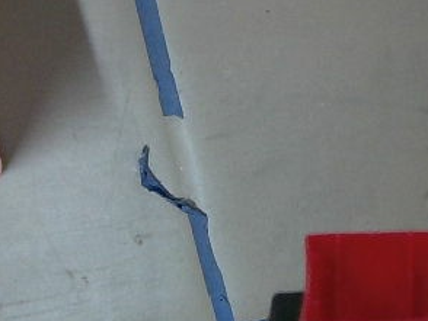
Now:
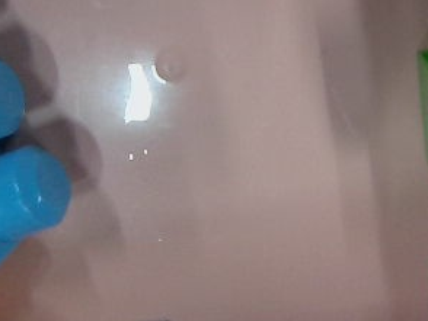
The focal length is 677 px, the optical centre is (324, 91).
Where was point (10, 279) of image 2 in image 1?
out of view
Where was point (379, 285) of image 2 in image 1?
out of view
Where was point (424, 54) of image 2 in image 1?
out of view
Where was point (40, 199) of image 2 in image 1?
out of view
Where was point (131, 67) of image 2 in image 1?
out of view
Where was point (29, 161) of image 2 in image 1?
out of view
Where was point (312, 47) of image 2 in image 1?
out of view
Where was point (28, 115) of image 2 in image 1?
out of view
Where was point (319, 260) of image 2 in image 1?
out of view
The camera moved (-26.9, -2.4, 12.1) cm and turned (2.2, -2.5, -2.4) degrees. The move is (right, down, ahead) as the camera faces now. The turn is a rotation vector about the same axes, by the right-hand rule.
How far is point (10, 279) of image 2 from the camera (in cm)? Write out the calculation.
In image 1: out of view, so can't triangulate
Depth ≈ 23.9 cm
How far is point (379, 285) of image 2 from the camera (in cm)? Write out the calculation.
In image 1: out of view, so can't triangulate
Depth ≈ 23.7 cm
